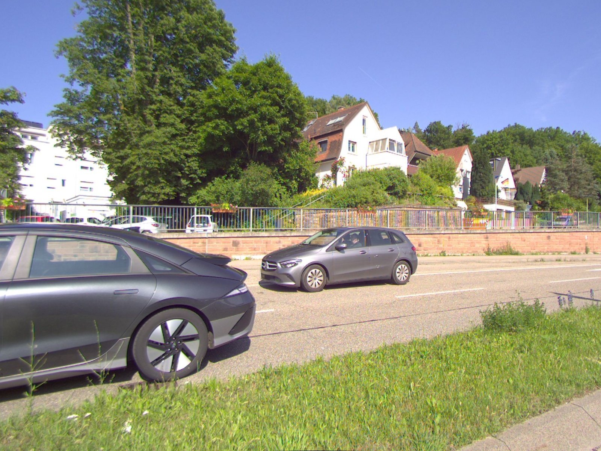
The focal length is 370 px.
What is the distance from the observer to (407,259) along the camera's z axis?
33.1 ft

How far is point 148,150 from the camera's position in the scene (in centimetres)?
2578

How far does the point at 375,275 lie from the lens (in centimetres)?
958

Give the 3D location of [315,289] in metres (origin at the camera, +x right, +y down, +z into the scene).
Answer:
(0.36, 1.46, 8.74)

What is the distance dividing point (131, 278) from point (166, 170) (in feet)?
87.0

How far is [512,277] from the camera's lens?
10888mm

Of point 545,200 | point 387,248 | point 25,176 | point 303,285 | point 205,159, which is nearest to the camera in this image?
point 303,285

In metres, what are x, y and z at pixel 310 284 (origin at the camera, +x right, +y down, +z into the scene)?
(0.25, 1.35, 8.73)

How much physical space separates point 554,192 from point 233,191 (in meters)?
59.2

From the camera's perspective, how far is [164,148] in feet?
85.4

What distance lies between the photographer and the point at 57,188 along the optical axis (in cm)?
4890

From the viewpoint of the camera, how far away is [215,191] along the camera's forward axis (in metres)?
26.9

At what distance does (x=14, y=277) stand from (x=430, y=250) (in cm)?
1819

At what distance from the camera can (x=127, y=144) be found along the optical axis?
28.6 m

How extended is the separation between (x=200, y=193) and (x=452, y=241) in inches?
728

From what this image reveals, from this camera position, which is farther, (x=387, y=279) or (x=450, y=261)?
(x=450, y=261)

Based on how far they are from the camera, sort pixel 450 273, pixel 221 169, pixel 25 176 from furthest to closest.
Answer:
1. pixel 25 176
2. pixel 221 169
3. pixel 450 273

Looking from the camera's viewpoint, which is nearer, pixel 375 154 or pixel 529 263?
pixel 529 263

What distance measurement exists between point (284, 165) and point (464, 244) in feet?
49.2

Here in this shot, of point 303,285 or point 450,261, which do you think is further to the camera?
point 450,261

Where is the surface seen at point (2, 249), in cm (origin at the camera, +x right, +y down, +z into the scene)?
(-264, 21, 344)

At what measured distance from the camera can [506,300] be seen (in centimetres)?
751

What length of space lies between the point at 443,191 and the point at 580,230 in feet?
35.3
